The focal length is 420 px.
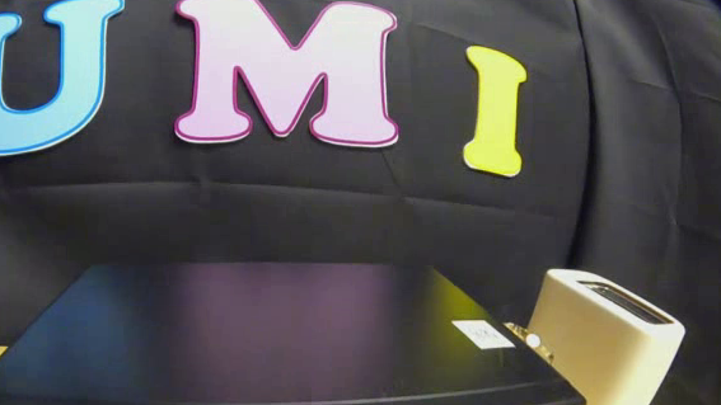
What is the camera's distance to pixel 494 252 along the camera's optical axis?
2.657 ft

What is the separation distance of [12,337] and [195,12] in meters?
0.679

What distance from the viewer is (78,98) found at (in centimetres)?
49.5

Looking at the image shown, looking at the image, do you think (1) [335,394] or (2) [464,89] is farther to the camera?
(2) [464,89]

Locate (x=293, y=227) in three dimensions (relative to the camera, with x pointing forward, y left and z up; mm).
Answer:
(642, 104, -45)

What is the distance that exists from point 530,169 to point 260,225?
0.570 m

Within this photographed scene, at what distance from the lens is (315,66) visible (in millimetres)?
623

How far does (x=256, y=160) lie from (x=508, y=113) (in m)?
0.506

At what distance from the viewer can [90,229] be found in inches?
20.72

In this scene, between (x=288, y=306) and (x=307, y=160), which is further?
(x=307, y=160)

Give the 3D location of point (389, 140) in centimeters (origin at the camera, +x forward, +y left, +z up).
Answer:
(68.5, -5.2, 11.9)

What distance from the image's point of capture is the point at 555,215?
0.883 meters

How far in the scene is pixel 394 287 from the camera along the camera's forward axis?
29.9 cm

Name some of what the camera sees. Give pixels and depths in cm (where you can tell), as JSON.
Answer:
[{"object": "toaster oven", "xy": [262, 372], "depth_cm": 16.7}, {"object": "white pop-up toaster", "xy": [607, 348]}]

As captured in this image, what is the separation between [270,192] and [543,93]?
2.127 feet

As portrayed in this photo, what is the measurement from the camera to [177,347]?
17.8cm

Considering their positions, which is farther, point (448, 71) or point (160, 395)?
point (448, 71)

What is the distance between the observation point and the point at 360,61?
65.1 cm
